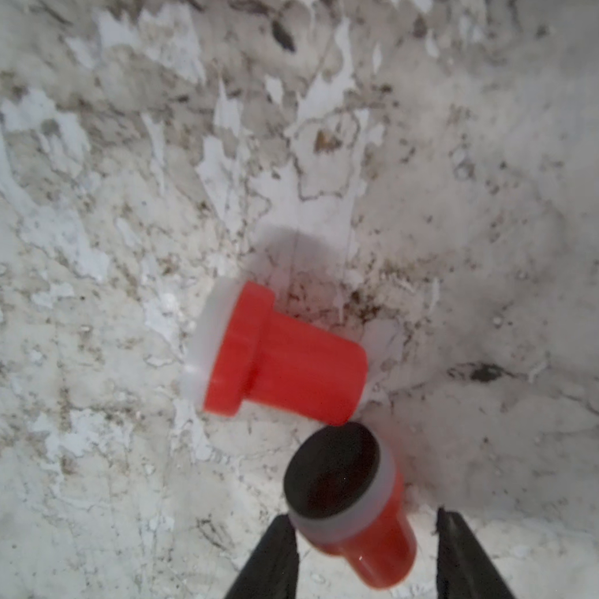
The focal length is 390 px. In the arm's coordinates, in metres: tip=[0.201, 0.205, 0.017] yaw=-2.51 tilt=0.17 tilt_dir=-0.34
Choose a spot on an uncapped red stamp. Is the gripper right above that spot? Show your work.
Uncapped red stamp: pixel (348, 508)
Where the gripper would land: (359, 539)
Offset right in the picture ≈ -0.002 m
Offset up in the picture ≈ 0.018 m
Picture right, in the arm's axes = (cos(yaw), sin(yaw)) = (cos(-2.51), sin(-2.51)) = (-0.807, -0.590)
Picture up, in the arm's axes = (-sin(yaw), cos(yaw)) = (0.590, -0.807)
Move = offset right * picture right + offset up * picture up = -0.002 * (-0.807, -0.590) + 0.018 * (0.590, -0.807) = (0.012, -0.013) m
Goal = tip + move = (0.201, 0.205) + (0.012, -0.013) = (0.213, 0.192) m
Length of the move = sqrt(0.012^2 + (-0.013)^2) = 0.018 m
Lined up (within 0.02 m)? 0.018 < 0.02, so yes
